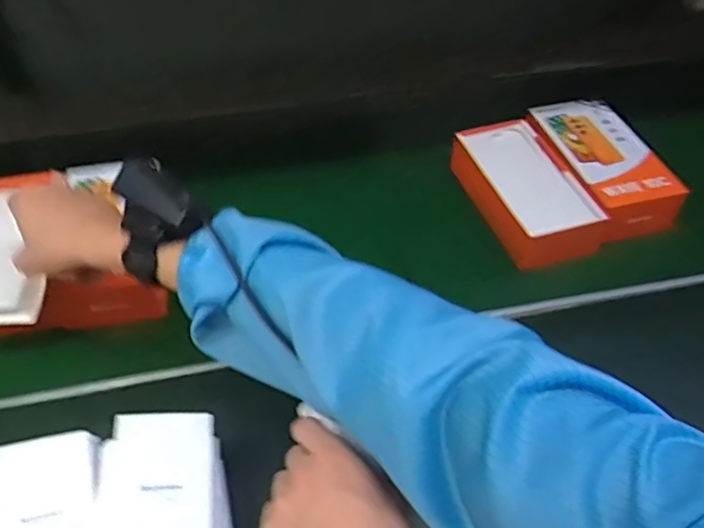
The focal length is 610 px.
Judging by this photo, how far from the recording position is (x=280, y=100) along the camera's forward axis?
134.1 cm

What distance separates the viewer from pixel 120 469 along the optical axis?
43.6 cm

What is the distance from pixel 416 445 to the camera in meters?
0.347

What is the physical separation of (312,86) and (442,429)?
105.0 centimetres

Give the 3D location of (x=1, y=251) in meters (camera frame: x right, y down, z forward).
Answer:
(-0.340, -0.013, 0.596)

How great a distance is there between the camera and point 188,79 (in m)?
1.387

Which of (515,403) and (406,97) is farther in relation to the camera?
(406,97)

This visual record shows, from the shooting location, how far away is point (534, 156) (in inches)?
28.11

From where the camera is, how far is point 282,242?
42.0 cm

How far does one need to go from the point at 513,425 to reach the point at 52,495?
324mm

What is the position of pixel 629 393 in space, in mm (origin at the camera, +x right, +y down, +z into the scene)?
(143, 67, 317)

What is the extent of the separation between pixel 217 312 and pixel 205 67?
107.4 cm

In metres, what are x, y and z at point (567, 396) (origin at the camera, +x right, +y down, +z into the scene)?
(0.111, 0.068, 0.315)

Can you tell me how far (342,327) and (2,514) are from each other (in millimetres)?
267

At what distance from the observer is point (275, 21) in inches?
48.70

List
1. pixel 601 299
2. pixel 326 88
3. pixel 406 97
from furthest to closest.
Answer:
pixel 326 88 → pixel 406 97 → pixel 601 299

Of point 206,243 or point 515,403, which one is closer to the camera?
point 515,403

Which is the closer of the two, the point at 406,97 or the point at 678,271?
the point at 678,271

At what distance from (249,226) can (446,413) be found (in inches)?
7.33

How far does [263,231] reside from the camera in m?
0.424

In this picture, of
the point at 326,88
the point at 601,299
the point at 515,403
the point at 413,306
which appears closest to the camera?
the point at 515,403

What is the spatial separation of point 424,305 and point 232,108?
113.1 cm

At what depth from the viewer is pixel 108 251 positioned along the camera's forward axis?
0.448 meters
